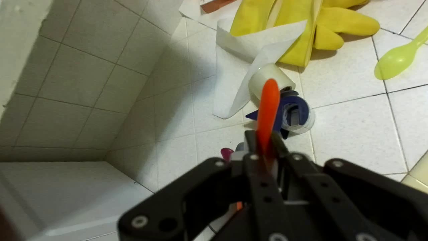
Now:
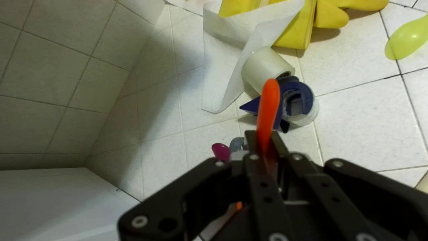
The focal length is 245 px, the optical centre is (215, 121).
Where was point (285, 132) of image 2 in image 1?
[284, 138]
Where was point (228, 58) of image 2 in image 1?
[237, 70]
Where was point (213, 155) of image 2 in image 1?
[219, 155]
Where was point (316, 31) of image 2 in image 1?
[316, 51]
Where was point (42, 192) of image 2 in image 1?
[74, 182]
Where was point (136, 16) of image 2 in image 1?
[156, 28]
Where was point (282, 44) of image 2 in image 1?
[285, 61]
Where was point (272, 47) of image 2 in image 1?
[276, 64]
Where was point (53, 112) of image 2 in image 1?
[81, 112]
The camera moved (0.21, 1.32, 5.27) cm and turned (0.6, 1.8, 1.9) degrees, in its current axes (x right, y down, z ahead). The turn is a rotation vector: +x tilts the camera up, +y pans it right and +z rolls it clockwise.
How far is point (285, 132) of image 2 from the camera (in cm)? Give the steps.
In image 1: (284, 138)
Lens distortion: small
Corrected for the turn = (284, 138) rotated by (-0.6, -1.8, -1.9) degrees = (276, 138)
Disparity in x = 276 - 285 = -9 px, too small to triangulate
Depth: about 35.1 cm
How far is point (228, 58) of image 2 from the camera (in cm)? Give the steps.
In image 1: (237, 70)
Lens distortion: small
Corrected for the turn = (237, 70) rotated by (-0.6, -1.8, -1.9) degrees = (228, 72)
Disparity in y = 72 - 58 = 14 px
Pixels from centre = 72 - 121 = -49 px
Depth = (focal length * move down - pixels from centre * move ahead) / disparity = (245 * 1.32 - (-49) * 5.27) / 14 = (323.4 - (-258.23)) / 14 = 581.63 / 14 = 41.5 cm
